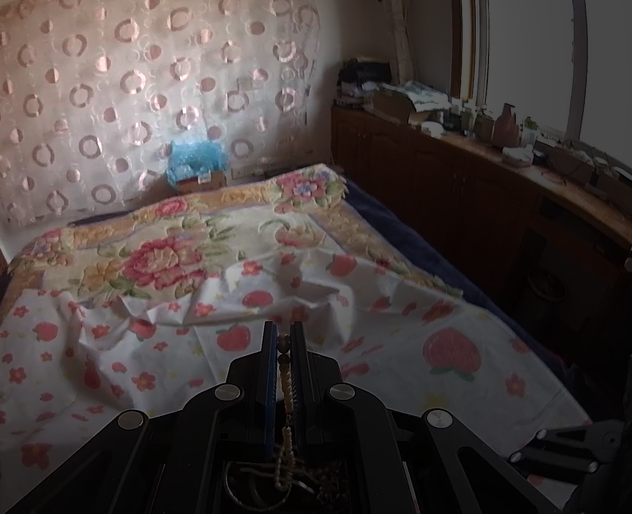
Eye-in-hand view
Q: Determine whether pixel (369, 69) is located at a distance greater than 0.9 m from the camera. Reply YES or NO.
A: YES
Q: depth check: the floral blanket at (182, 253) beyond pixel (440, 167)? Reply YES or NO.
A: NO
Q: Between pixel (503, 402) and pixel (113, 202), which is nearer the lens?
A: pixel (503, 402)
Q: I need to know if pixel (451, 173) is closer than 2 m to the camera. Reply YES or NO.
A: YES
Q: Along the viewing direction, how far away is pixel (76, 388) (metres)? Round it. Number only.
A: 0.5
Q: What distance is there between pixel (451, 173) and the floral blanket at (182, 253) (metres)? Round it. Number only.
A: 1.2
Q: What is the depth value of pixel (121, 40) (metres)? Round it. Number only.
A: 1.2
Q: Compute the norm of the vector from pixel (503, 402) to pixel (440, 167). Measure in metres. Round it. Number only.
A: 1.3
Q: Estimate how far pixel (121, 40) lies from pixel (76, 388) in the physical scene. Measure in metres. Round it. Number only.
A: 1.7
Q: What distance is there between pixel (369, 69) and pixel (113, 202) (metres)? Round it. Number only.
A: 1.9
